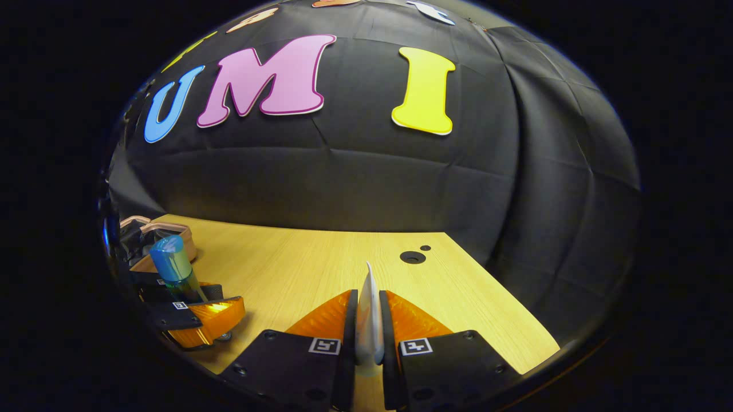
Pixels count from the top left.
- Quick one: depth of the padded black cloth wall seen at 371,177?
- I'd say 42.6 centimetres.
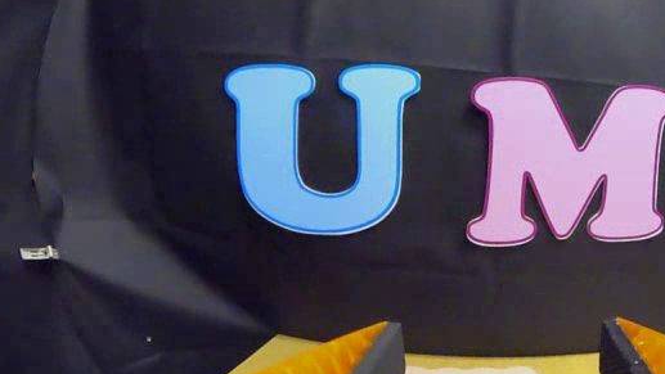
- Quick one: depth of the point at 284,285?
- I'd say 82.0 centimetres.
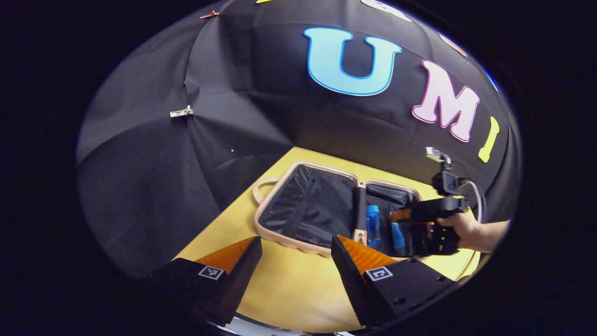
- Quick one: depth of the blue bottle seen at 372,225?
- I'd say 34.7 centimetres.
